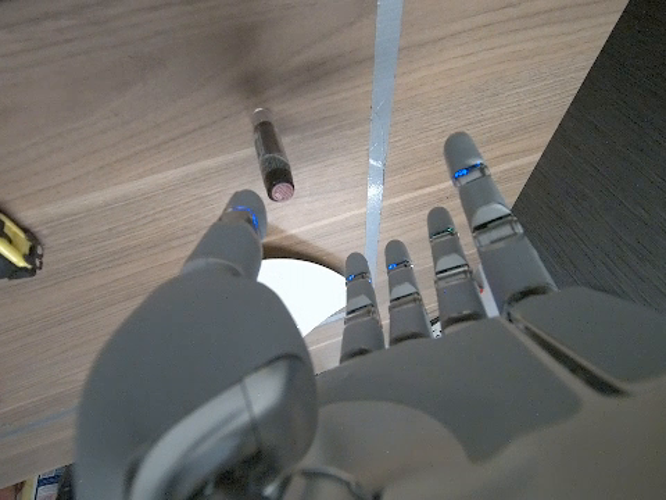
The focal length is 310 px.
> How far does the spot at pixel (x=396, y=67) lie from the point of view of this shot in mm?
246 mm
> Who is nearer to the camera, the spot at pixel (x=590, y=132) or the spot at pixel (x=659, y=159)?
the spot at pixel (x=659, y=159)
> The spot at pixel (x=537, y=232) and the spot at pixel (x=590, y=132): distance in mm?
359 mm
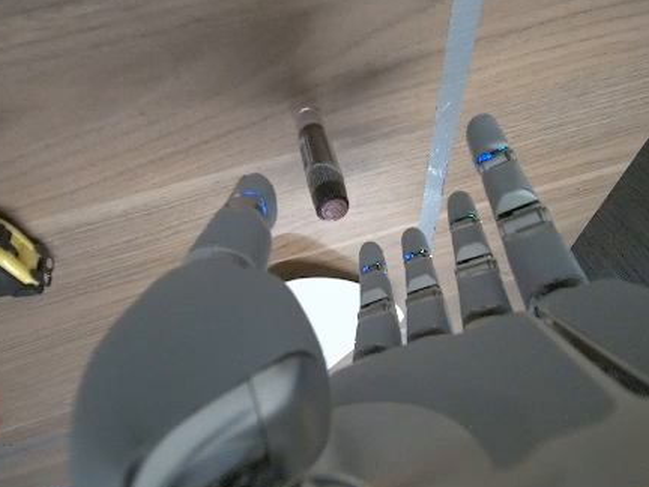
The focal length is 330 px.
> How far does the spot at pixel (x=317, y=77) lie from the point of view of this shot in mm?
203 mm
> Who is nearer to the camera, the spot at pixel (x=96, y=101) or the spot at pixel (x=510, y=83)?
the spot at pixel (x=96, y=101)
> The spot at pixel (x=490, y=72) and the spot at pixel (x=96, y=101): distance in mm?
240 mm
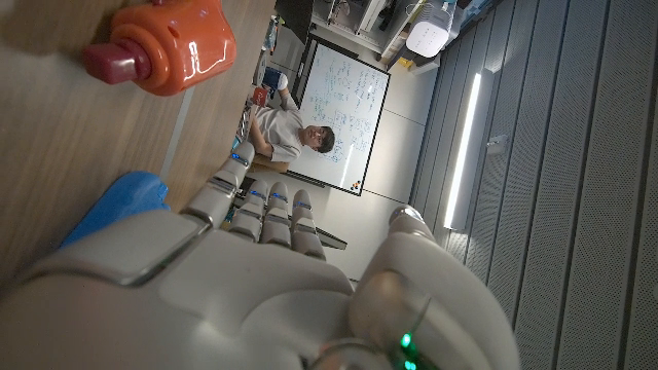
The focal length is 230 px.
> How far does the spot at pixel (x=85, y=296) lie from the point of view of this shot in mm?
46 mm
> Who is nearer to the camera, the spot at pixel (x=421, y=108) or the spot at pixel (x=179, y=37)?
the spot at pixel (x=179, y=37)
> The spot at pixel (x=179, y=37) and the spot at pixel (x=248, y=303): distance in mm?
179 mm
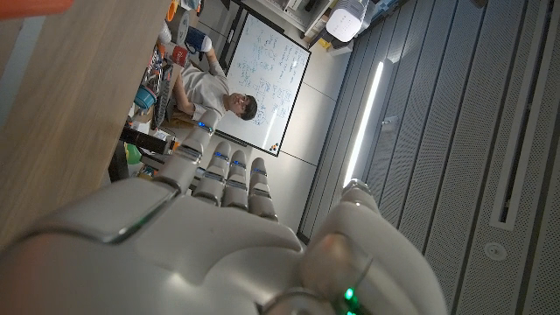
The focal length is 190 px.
> How far does the spot at pixel (x=255, y=69) lie from the point of view of this shot in mm?
1948 mm
> Who is nearer to the camera, the spot at pixel (x=415, y=75) or the spot at pixel (x=290, y=108)?
the spot at pixel (x=415, y=75)
> The spot at pixel (x=415, y=75) and the spot at pixel (x=290, y=108): distance in mm?
1115 mm
